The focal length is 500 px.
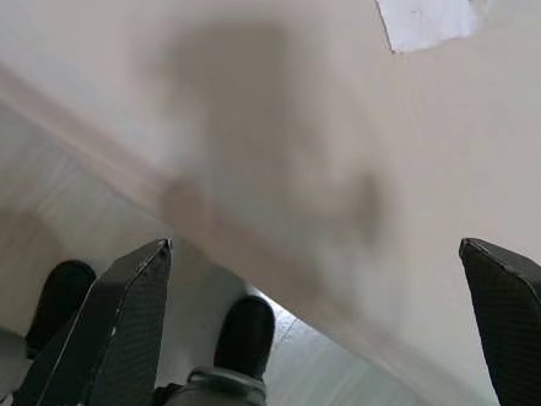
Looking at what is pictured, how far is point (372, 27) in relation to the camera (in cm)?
23.2

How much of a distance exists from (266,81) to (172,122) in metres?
0.047

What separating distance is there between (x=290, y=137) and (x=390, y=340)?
0.340 ft

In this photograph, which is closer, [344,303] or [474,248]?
[474,248]

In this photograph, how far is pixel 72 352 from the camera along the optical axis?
7.3 cm

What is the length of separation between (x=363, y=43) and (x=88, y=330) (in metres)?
0.195

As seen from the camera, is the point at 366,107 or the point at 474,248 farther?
the point at 366,107

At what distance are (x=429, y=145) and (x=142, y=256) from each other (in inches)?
6.56

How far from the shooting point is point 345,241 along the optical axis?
8.86 inches

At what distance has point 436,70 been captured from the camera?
0.232 metres

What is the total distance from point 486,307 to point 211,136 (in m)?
0.156

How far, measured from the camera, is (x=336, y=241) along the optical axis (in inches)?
8.88

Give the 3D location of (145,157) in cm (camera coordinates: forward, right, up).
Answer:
(23.1, -5.8, 2.1)

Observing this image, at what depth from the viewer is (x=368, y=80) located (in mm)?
230

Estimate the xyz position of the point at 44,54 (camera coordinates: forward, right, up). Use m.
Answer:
(0.230, -0.105, 0.069)

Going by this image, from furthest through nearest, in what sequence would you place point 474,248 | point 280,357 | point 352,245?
point 280,357
point 352,245
point 474,248

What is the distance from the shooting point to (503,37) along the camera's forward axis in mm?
235

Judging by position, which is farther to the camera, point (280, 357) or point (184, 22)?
point (280, 357)

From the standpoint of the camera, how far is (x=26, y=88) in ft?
0.767

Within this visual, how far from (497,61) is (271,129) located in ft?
0.369

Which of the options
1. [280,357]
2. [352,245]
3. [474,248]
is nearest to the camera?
[474,248]

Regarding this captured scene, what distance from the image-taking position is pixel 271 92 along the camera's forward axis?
22.8 cm

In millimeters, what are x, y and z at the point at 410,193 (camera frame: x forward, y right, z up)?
(225, 63, 5)
